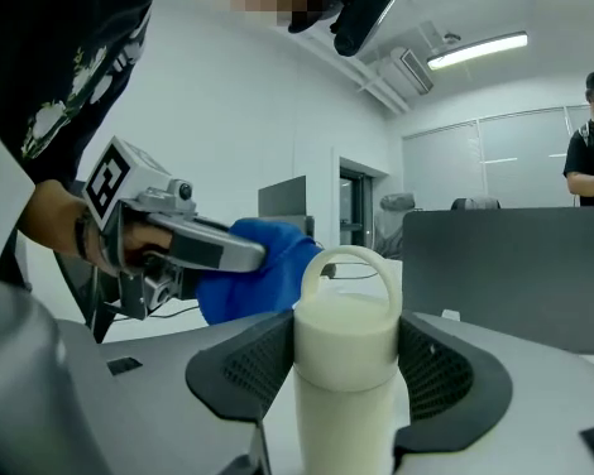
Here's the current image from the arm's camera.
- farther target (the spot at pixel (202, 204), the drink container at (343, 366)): spot at pixel (202, 204)
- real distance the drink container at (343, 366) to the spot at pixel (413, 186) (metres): 2.9
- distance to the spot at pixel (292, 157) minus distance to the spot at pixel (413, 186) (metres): -0.6
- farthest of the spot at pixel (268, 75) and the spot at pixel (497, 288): spot at pixel (268, 75)
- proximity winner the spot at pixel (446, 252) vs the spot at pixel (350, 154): spot at pixel (446, 252)
